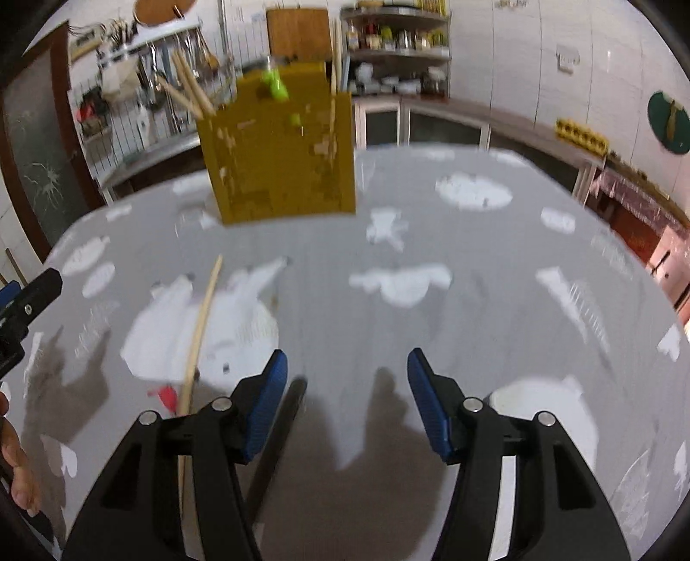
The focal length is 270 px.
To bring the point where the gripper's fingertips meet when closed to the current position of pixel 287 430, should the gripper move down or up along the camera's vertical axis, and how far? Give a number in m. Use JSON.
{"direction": "down", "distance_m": 0.043}

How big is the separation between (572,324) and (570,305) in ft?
0.07

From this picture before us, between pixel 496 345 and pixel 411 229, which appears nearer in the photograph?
pixel 496 345

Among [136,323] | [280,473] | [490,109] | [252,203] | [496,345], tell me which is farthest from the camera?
[490,109]

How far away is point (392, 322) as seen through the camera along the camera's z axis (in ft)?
0.57

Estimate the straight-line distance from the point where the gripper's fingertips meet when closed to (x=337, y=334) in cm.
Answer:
4.1

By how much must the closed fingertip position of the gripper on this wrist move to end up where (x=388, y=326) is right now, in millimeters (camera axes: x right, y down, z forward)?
(27, -8, 42)

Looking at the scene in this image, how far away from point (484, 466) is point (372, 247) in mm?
200

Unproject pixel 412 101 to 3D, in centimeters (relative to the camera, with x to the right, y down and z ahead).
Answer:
(36.3, -98.4, 115.8)

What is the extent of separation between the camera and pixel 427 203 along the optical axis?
28.1 cm

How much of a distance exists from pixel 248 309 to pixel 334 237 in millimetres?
104

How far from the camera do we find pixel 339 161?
23.6cm

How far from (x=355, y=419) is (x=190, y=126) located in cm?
155.1

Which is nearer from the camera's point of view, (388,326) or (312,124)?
(388,326)

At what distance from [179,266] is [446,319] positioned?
24.7 centimetres

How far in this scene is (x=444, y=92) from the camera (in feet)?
4.65

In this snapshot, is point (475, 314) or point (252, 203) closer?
point (475, 314)

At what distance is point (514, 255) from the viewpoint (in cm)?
21.4

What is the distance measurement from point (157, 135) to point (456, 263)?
1582 mm

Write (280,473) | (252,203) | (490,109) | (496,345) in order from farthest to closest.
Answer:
(490,109)
(252,203)
(496,345)
(280,473)

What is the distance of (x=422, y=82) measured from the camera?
1424 mm

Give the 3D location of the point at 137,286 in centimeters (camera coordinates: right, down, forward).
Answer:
(-21.6, 0.3, 21.4)

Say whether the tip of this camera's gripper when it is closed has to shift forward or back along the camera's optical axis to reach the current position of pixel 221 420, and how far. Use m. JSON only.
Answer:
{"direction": "back", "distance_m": 0.063}

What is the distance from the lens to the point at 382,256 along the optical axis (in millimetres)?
221

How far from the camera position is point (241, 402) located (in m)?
0.08

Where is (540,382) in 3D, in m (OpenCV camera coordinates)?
(0.125, 0.064, 0.129)

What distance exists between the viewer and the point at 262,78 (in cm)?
22.2
